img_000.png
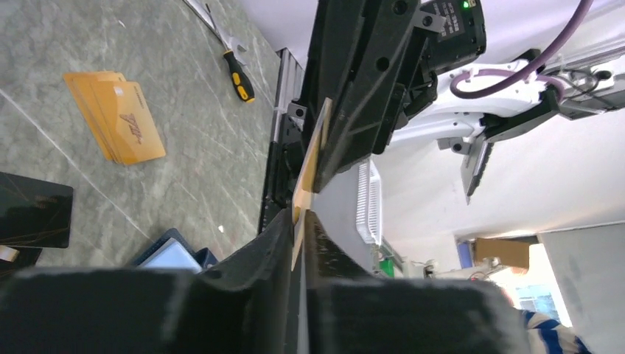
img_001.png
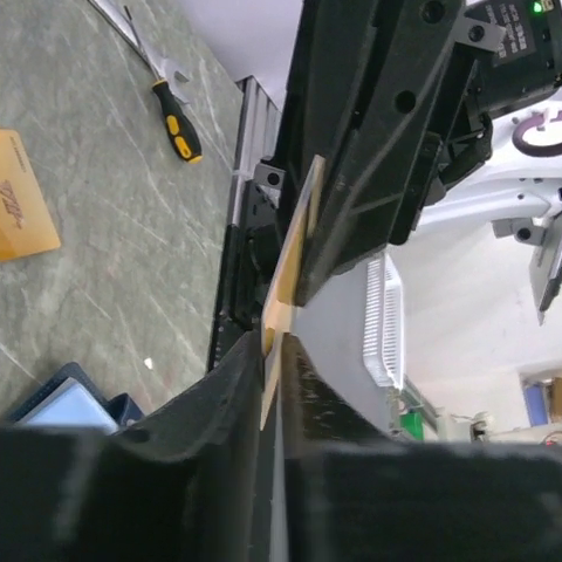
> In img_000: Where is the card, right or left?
left
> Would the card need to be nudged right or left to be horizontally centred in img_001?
right
